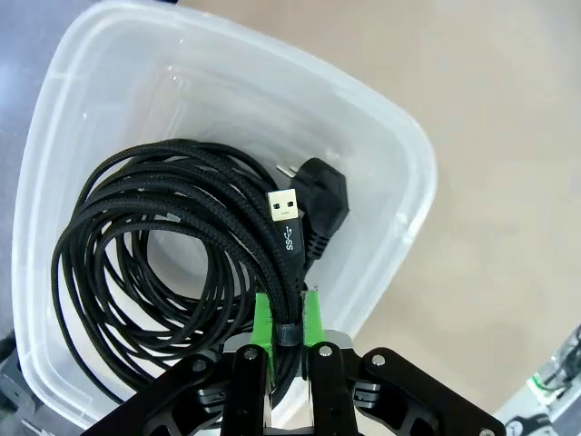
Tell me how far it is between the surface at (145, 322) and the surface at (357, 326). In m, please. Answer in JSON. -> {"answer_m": 0.217}
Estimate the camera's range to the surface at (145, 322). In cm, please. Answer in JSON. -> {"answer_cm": 29.2}
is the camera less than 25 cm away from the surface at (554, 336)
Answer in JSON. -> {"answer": false}
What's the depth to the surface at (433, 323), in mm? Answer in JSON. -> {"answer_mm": 306}
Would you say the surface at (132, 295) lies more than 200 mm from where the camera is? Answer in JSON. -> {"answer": true}
